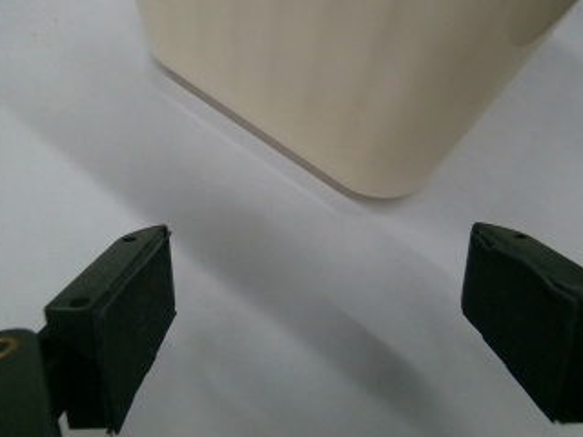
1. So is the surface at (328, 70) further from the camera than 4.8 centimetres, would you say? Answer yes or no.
Yes.
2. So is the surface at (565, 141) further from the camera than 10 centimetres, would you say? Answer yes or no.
Yes.
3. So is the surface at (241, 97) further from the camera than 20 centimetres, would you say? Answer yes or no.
No.
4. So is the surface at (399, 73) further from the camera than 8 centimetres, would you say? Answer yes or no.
Yes.
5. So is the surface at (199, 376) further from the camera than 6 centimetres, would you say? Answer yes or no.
Yes.
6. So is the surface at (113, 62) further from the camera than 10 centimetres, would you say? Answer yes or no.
Yes.
